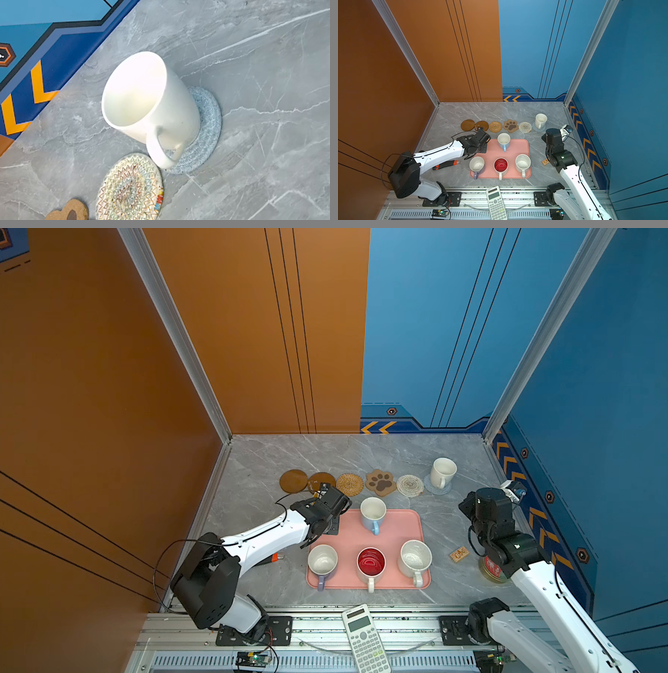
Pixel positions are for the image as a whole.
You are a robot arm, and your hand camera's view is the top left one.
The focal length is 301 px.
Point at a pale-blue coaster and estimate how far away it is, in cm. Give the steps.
Location: (204, 133)
Edge pixels: (189, 172), (209, 91)
Size in the image = √((209 - 189)² + (172 - 91)²) = 83 px
Real size ≈ 9.7 cm
Distance = focal length × real size / size in the image = 301 × 9.7 / 83 = 35.2 cm
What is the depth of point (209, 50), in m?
0.421
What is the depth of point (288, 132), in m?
0.316
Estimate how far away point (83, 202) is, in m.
0.424
